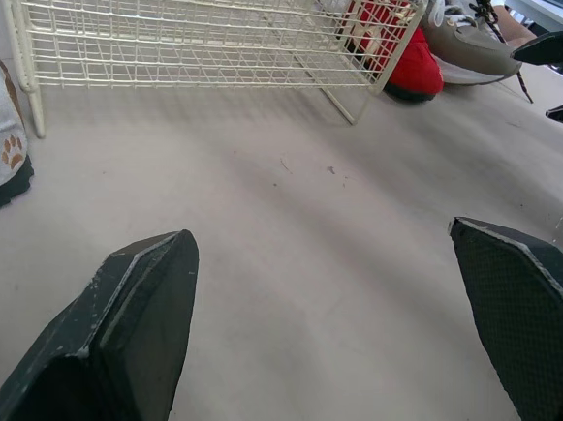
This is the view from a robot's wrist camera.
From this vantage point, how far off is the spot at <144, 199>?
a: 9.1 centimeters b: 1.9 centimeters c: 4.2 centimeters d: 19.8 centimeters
d
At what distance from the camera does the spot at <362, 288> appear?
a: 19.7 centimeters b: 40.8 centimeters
a
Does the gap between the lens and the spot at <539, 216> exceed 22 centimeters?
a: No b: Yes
b
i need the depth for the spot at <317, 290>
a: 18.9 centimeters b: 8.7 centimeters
a
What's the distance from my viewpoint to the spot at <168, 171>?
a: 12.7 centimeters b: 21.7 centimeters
b
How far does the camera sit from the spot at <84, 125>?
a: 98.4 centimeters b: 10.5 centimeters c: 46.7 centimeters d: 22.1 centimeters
d
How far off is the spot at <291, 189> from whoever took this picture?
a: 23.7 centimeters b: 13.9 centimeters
a
